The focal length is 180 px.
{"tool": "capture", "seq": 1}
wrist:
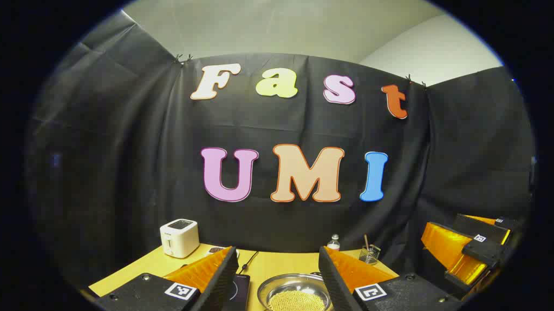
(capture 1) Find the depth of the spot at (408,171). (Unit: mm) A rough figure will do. 751
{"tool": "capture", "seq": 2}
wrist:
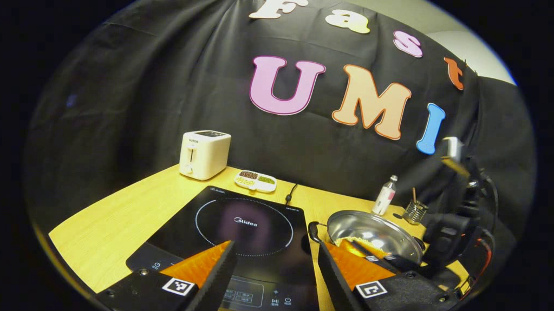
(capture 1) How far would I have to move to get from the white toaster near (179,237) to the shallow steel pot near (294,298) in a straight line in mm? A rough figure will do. 545
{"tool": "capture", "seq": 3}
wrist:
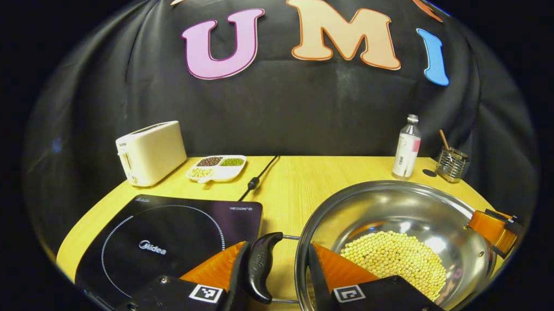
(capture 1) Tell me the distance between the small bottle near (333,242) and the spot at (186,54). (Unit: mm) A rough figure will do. 1869
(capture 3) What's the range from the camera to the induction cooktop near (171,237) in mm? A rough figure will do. 160
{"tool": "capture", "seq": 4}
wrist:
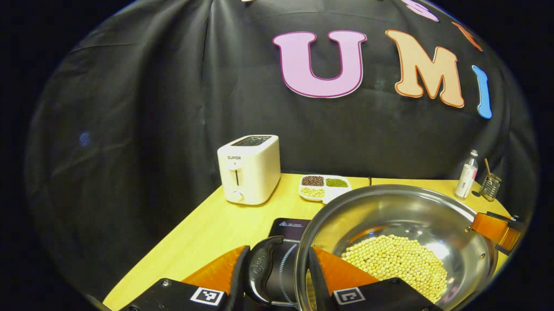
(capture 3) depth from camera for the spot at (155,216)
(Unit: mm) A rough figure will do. 197
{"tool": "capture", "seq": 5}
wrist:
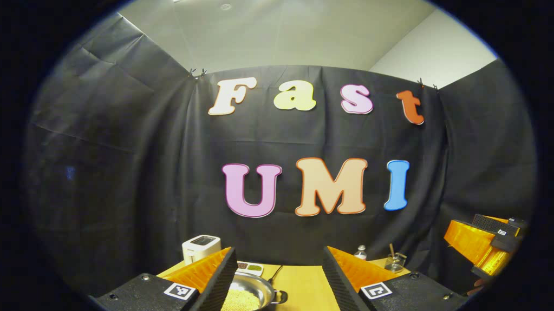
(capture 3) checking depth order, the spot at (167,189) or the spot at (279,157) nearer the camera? spot at (167,189)
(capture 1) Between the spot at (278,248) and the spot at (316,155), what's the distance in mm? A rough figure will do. 587
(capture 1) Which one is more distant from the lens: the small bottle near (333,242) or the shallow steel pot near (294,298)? small bottle
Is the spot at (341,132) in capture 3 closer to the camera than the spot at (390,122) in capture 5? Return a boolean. True
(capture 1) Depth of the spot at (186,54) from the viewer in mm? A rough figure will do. 1126
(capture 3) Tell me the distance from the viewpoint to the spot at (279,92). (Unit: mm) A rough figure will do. 487
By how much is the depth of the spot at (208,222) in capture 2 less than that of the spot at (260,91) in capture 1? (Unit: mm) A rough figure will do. 628
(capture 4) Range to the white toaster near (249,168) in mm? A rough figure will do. 397
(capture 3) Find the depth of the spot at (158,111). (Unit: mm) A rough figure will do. 549
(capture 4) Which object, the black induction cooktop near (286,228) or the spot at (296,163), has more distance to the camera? spot at (296,163)
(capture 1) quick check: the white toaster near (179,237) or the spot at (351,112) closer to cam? white toaster near (179,237)
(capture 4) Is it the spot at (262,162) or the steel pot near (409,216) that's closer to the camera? steel pot near (409,216)
